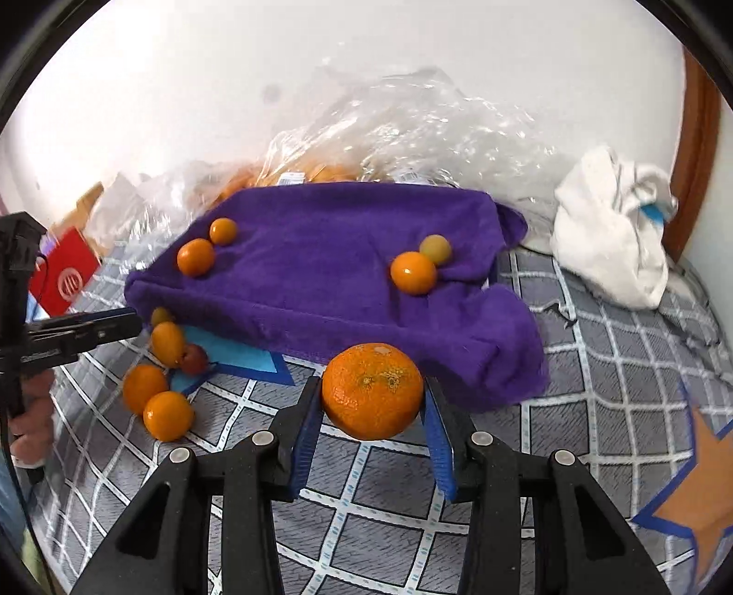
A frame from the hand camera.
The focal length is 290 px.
camera range to the small red fruit at (x=195, y=359) - 7 inches
camera range to the purple towel at (x=330, y=284) - 9 inches
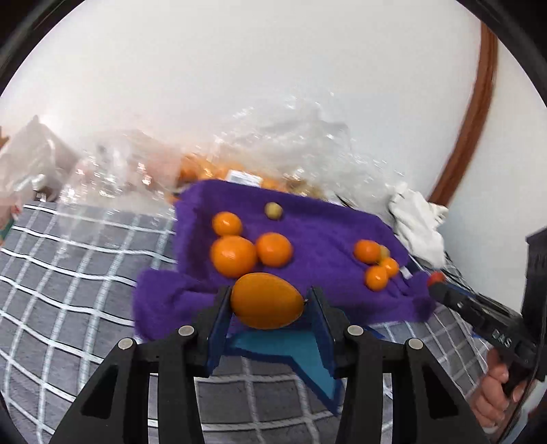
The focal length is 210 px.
camera range to the smooth oval orange at (x=267, y=301) - 4 inches
camera range to point (x=310, y=255) - 11 inches
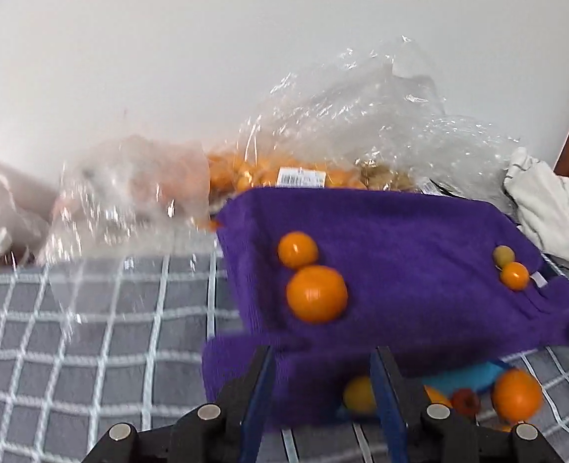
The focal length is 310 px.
camera range to the purple cloth at (x=403, y=250) - 12 inches
camera range to the bigger orange at (x=317, y=293) - 8 inches
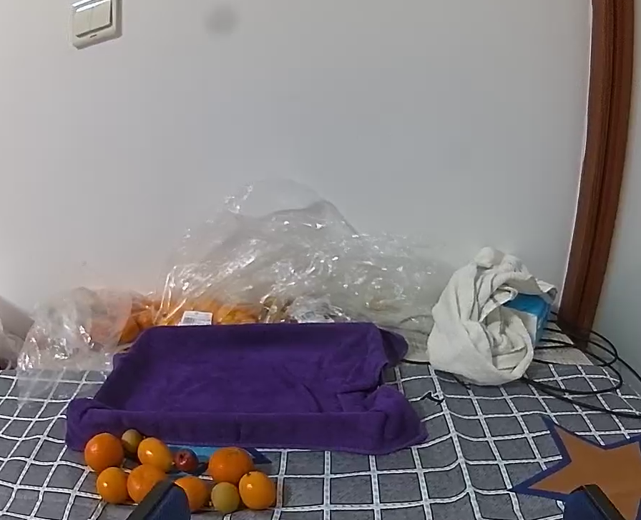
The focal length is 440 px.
camera range to the fruits at (x=185, y=459) - 15 inches
camera range to point (x=361, y=403) - 18 inches
